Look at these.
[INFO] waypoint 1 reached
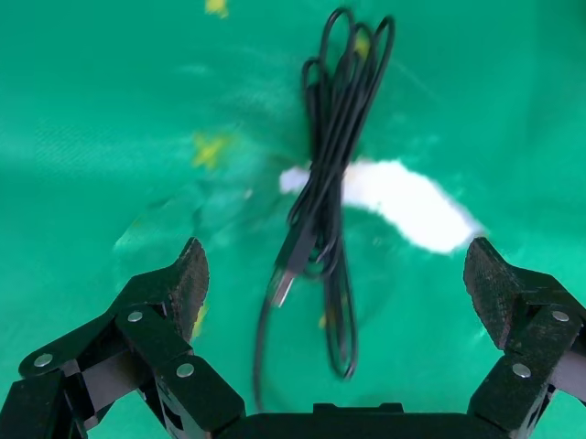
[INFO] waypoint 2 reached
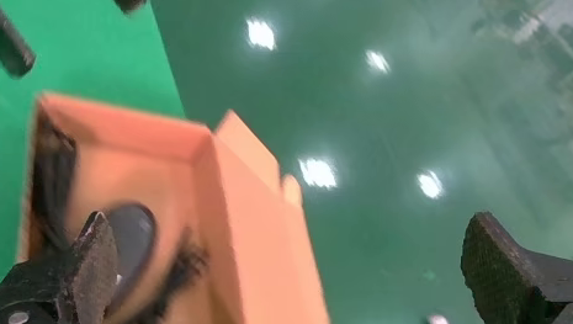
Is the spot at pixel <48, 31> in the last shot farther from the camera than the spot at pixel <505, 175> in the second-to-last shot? yes
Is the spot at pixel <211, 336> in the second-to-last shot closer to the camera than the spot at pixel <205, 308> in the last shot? yes
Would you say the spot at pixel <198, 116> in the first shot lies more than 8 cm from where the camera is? yes
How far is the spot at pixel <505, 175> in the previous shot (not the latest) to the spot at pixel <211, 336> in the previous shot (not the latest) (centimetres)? ~17.3 cm
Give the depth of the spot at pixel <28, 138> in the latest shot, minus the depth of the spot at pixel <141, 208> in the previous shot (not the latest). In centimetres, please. 33.4 cm
